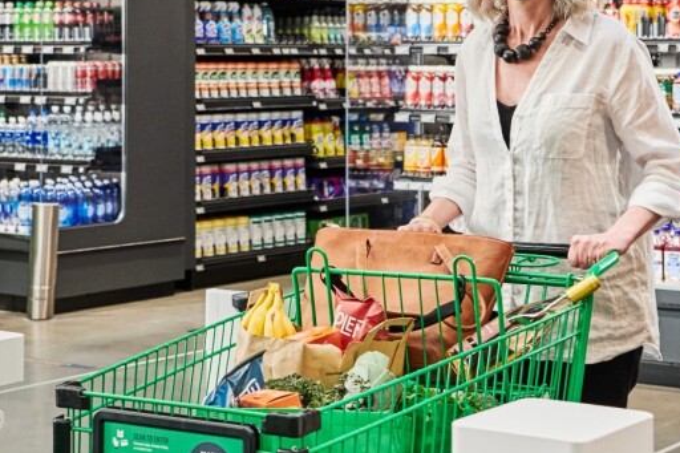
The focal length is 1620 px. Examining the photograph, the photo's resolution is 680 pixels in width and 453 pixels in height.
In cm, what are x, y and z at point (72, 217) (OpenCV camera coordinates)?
(-155, -5, 941)

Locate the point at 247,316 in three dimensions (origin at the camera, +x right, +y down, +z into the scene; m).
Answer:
(-0.14, 0.13, 2.37)

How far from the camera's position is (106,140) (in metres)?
9.51

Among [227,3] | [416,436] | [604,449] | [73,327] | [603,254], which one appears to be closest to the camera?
[604,449]

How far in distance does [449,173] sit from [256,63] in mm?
7666

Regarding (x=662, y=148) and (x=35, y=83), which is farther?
(x=35, y=83)

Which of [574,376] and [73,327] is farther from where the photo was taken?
[73,327]

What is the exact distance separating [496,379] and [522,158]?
2.11 feet

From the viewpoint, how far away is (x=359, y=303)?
95.9 inches

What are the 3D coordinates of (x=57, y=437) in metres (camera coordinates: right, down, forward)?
(-0.36, 0.27, 2.09)

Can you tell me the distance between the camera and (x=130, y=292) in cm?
973

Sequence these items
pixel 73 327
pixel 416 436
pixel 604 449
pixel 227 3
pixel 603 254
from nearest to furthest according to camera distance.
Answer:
1. pixel 604 449
2. pixel 416 436
3. pixel 603 254
4. pixel 73 327
5. pixel 227 3

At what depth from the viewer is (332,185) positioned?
11475 millimetres

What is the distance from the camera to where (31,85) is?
962 centimetres

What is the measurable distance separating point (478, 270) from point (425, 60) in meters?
5.70

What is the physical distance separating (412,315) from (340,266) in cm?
22

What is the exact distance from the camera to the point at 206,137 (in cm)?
1022

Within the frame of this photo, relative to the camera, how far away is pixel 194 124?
9974mm

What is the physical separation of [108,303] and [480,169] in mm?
6551

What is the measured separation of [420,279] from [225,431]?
0.65m

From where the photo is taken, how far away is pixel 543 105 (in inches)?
120

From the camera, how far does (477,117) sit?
125 inches

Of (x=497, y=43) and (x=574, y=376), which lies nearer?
(x=574, y=376)
